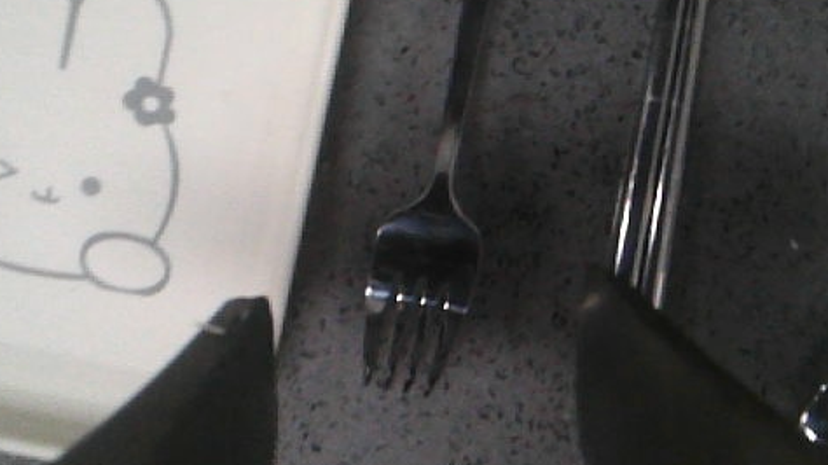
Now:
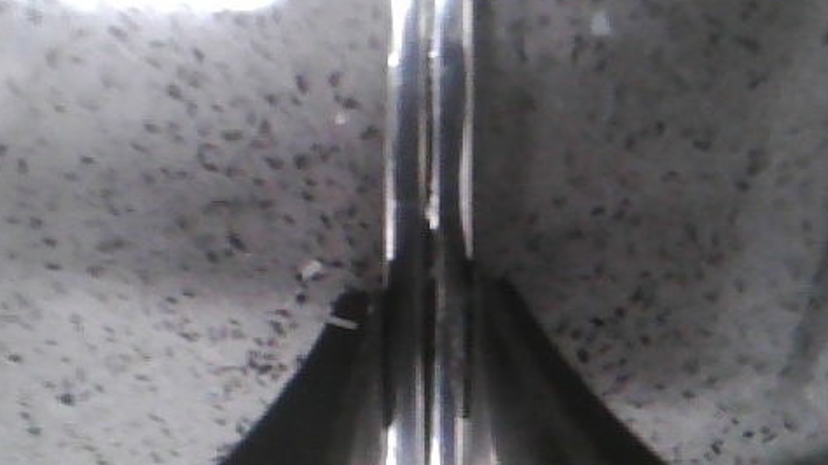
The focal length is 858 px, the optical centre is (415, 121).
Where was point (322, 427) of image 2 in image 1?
on the gripper
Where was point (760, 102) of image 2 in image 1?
out of view
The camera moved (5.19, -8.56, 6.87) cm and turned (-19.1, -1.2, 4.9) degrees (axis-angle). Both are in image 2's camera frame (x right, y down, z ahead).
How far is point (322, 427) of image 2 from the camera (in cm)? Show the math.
In image 1: it moves with the camera, so can't triangulate
Depth by eye ≈ 8.0 cm
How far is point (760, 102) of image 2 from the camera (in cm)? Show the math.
In image 1: out of view, so can't triangulate
Depth by eye ≈ 11.7 cm
